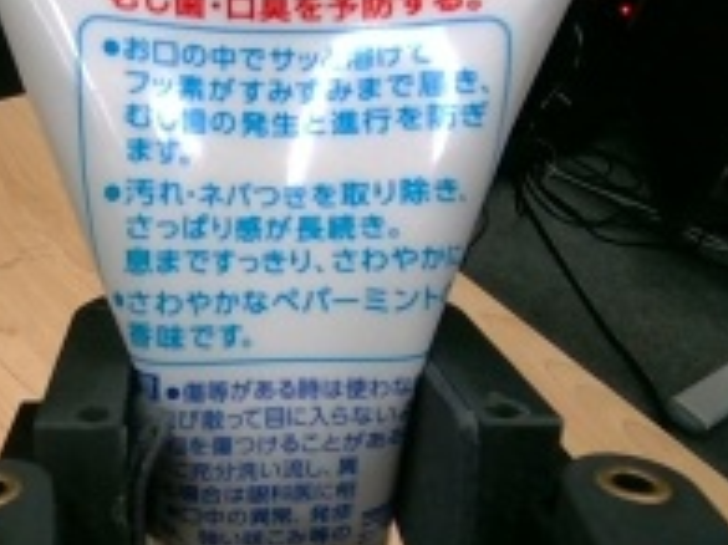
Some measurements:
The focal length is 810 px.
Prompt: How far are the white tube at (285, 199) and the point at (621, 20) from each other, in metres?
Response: 2.091 m

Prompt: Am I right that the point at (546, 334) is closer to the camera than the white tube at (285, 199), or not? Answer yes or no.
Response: no

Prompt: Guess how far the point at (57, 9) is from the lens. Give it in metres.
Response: 0.068 m

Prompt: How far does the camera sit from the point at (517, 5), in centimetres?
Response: 7.7 cm

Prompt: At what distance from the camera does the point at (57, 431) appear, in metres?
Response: 0.067 m

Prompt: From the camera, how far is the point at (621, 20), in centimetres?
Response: 200.6 cm

